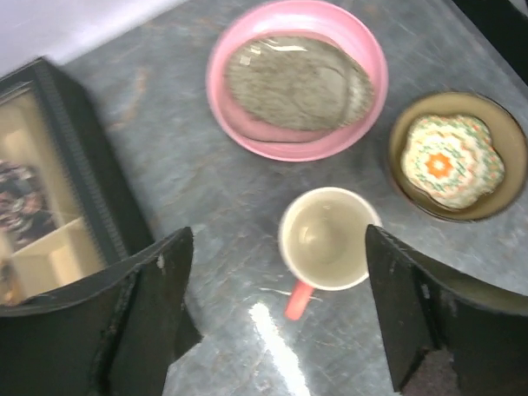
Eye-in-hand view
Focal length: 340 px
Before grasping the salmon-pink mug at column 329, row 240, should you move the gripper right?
yes

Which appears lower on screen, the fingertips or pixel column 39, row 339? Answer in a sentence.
Pixel column 39, row 339 is lower in the frame.

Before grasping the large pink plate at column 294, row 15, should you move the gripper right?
yes

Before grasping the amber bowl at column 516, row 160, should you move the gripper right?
yes

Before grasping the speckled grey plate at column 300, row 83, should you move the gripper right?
yes

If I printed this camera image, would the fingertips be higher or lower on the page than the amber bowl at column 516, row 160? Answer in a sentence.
In the camera image, the fingertips appear lower than the amber bowl at column 516, row 160.

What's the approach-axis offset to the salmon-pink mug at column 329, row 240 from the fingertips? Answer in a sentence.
Counting only the direction the gripper points, the salmon-pink mug at column 329, row 240 is ahead of the jaw tips by 3.4 inches.

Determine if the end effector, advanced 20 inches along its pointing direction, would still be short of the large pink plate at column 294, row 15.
no

